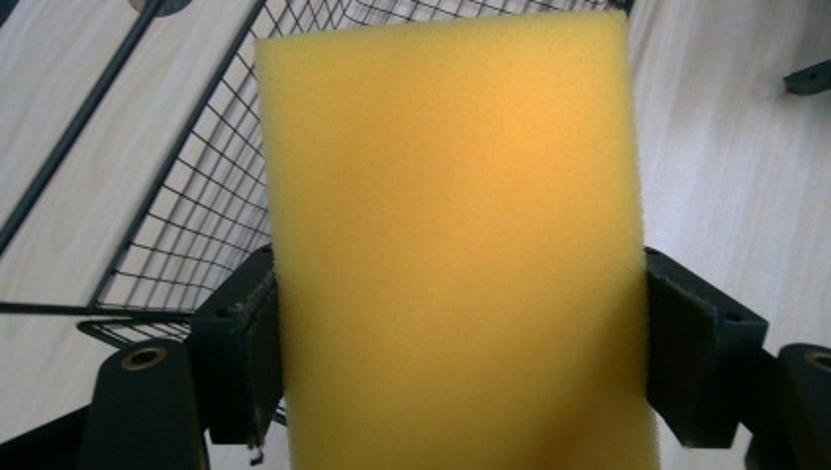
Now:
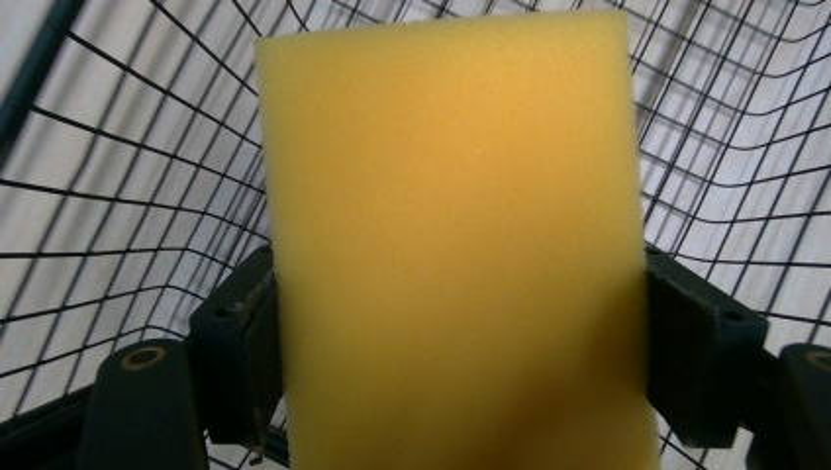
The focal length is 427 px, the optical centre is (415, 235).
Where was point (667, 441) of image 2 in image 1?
hidden
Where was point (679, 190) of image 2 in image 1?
hidden
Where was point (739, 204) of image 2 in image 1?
hidden
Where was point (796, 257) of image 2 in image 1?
hidden
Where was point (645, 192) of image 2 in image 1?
hidden
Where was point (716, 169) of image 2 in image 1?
hidden
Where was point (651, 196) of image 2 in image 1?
hidden
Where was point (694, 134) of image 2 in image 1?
hidden
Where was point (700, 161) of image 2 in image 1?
hidden
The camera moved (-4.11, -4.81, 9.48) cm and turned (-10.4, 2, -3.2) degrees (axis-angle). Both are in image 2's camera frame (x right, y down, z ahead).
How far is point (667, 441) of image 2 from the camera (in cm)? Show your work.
Match in image 1: hidden, so can't triangulate
Depth by eye ≈ 13.6 cm
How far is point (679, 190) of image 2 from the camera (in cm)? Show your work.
Match in image 1: hidden, so can't triangulate
Depth by eye ≈ 13.8 cm
